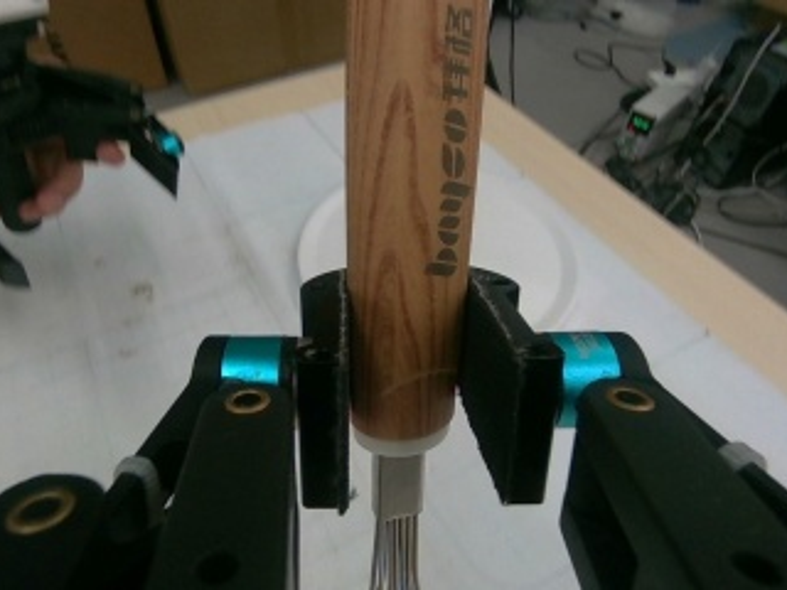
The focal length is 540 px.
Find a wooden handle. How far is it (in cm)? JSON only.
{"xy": [416, 55], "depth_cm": 8.0}
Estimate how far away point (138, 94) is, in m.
0.30
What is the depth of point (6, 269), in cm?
23.8
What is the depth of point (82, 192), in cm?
47.3
